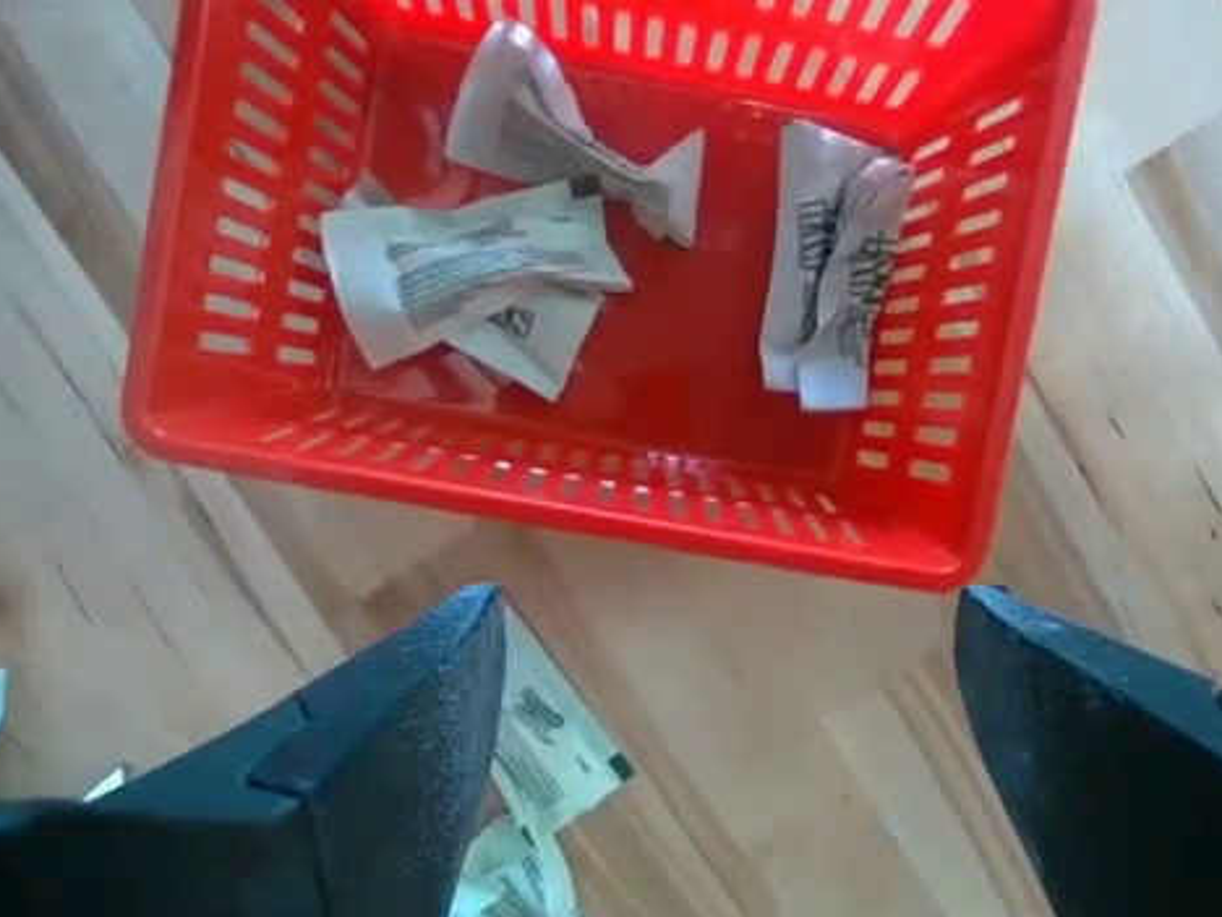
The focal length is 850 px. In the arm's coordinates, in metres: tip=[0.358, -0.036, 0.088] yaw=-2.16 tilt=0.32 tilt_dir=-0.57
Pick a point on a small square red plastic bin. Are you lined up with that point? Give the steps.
Small square red plastic bin: pixel (674, 458)
Spot straight below the gripper: (724, 569)
Gap right in the image ≈ -0.009 m
Gap up in the image ≈ 0.018 m
Image right, in the arm's axes = (cos(yaw), sin(yaw)) = (cos(-2.16), sin(-2.16)) = (-0.556, -0.831)
Image up, in the arm's axes = (-sin(yaw), cos(yaw)) = (0.831, -0.556)
Move = gap right · image right + gap up · image up = -0.009 · (-0.556, -0.831) + 0.018 · (0.831, -0.556) = (0.020, -0.003) m
Goal = tip + move = (0.358, -0.036) + (0.020, -0.003) = (0.378, -0.039) m
Distance to move = √(0.020² + (-0.003)²) = 0.02022 m
Lined up (within 0.02 m)? 0.02022 ≥ 0.02, so no
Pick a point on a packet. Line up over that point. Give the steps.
Packet: pixel (523, 139)
Spot straight below the gripper: (724, 569)
Gap right in the image ≈ -0.042 m
Gap up in the image ≈ 0.088 m
Image right, in the arm's axes = (cos(yaw), sin(yaw)) = (cos(-2.16), sin(-2.16)) = (-0.556, -0.831)
Image up, in the arm's axes = (-sin(yaw), cos(yaw)) = (0.831, -0.556)
Move = gap right · image right + gap up · image up = -0.042 · (-0.556, -0.831) + 0.088 · (0.831, -0.556) = (0.096, -0.014) m
Goal = tip + move = (0.358, -0.036) + (0.096, -0.014) = (0.454, -0.050) m
Distance to move = √(0.096² + (-0.014)²) = 0.097 m
Lined up before moving (within 0.02 m)? 0.097 ≥ 0.02, so no
